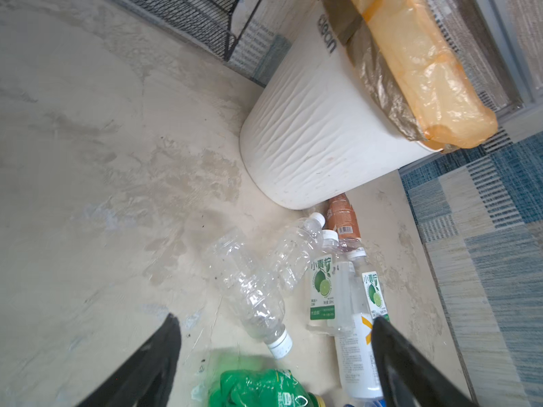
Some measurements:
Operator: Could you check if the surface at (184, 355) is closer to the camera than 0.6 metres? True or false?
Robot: true
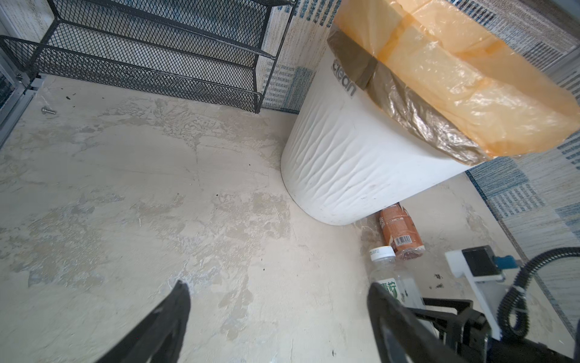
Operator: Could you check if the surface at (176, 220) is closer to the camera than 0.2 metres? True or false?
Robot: false
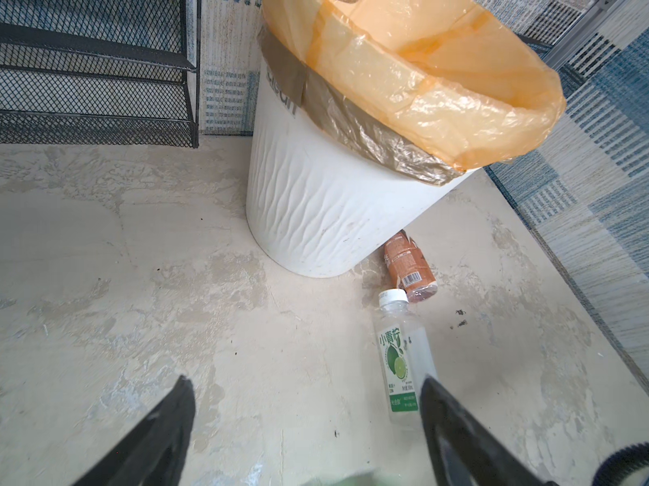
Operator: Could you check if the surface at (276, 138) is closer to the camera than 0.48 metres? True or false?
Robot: true
